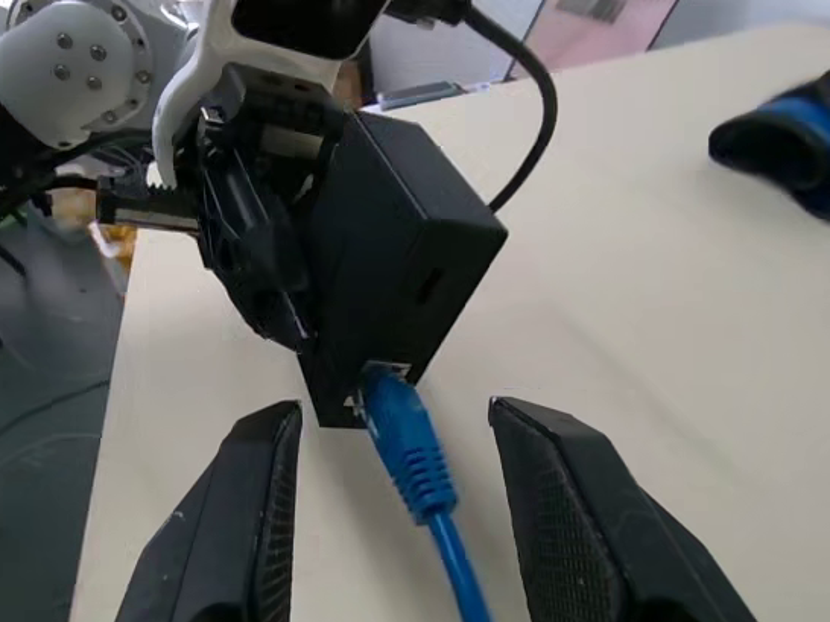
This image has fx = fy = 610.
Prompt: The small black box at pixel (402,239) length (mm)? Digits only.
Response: 64

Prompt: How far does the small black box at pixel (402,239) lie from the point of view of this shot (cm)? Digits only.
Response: 10.4

